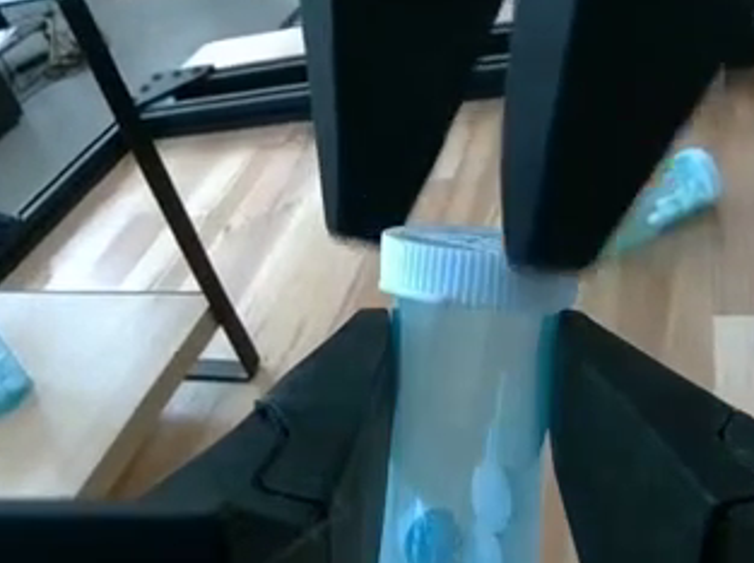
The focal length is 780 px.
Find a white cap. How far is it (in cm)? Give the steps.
Position in the image: (444, 265)
Edges: (382, 259), (572, 275)
Apparent size = √((572 - 382)² + (275 - 259)²) = 191 px
Real size ≈ 2.4 cm
Depth = focal length · real size / apparent size = 780 · 2.4 / 191 = 9.8 cm
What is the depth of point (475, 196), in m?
0.412
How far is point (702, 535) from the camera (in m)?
0.062
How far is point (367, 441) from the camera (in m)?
0.073
